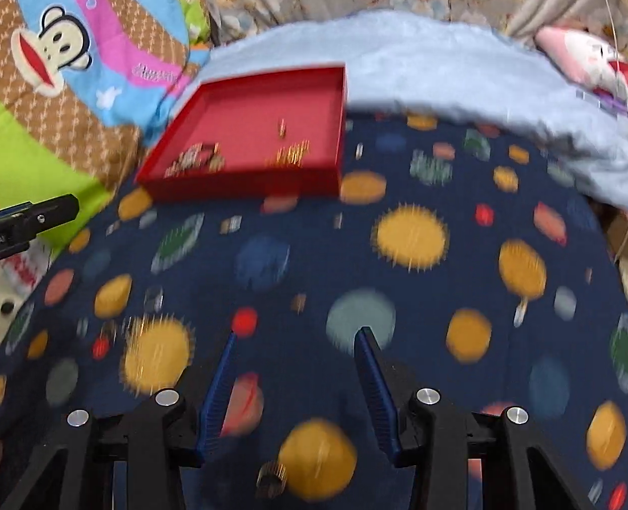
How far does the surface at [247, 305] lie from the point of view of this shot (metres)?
approx. 0.241m
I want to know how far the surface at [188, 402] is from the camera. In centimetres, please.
approx. 7.2cm
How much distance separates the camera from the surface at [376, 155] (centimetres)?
approx. 36.9cm
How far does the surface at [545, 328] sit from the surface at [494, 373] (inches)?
approx. 2.6in
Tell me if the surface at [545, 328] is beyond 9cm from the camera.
yes
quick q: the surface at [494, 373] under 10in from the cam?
yes
